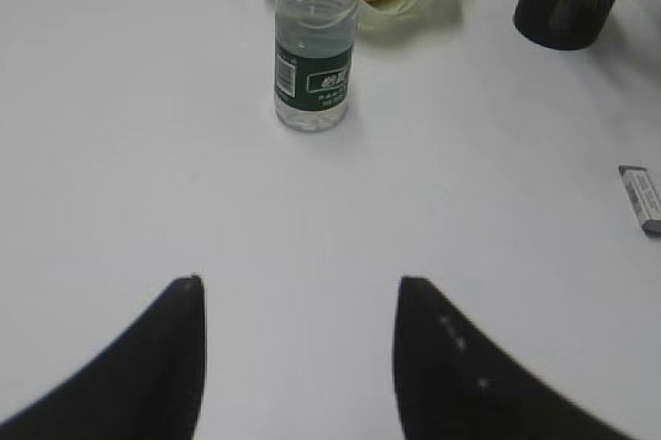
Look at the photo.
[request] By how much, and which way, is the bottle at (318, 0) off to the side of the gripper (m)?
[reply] 0.018 metres to the right, more or less.
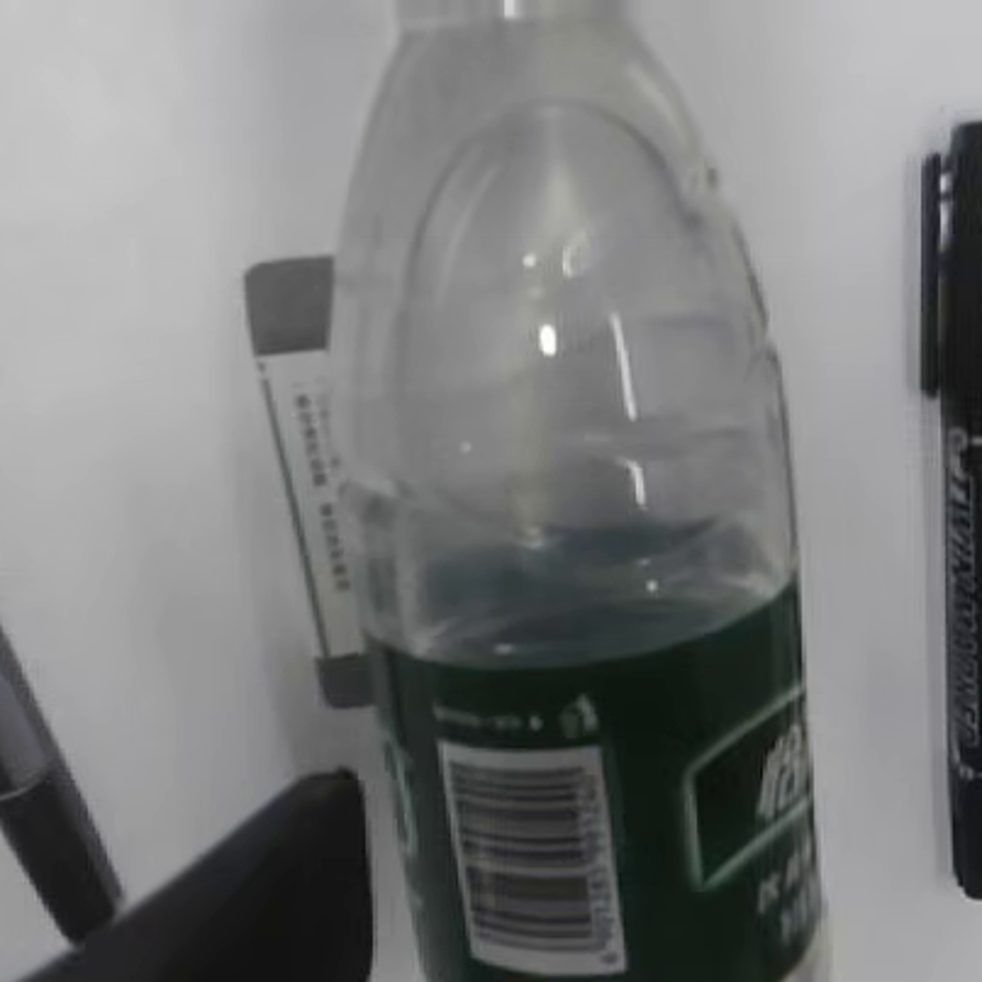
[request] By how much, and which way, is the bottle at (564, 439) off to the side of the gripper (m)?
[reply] 0.016 metres to the left, more or less.
